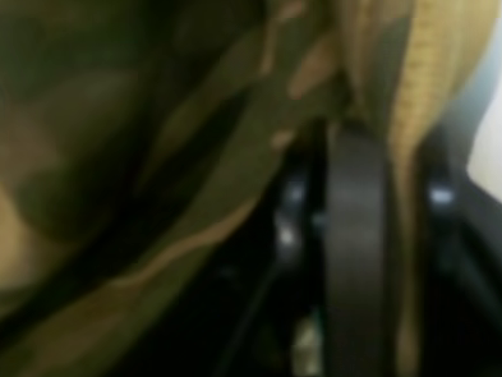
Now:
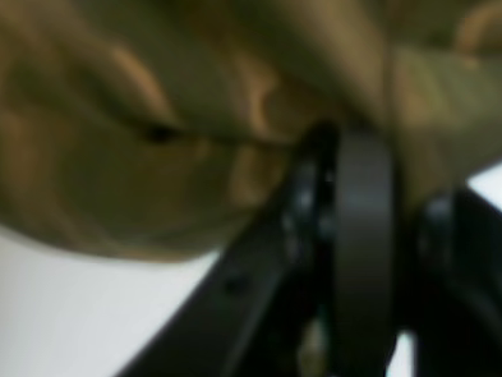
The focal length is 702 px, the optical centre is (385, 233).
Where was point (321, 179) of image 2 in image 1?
on the gripper
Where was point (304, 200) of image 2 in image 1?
on the gripper
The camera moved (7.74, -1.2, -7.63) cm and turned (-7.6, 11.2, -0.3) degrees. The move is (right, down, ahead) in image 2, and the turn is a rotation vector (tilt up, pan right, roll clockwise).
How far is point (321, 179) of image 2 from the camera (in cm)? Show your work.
Match in image 1: it moves with the camera, so can't triangulate
Depth by eye ≈ 10.2 cm
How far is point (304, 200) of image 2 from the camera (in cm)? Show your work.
Match in image 1: it moves with the camera, so can't triangulate
Depth by eye ≈ 9.7 cm
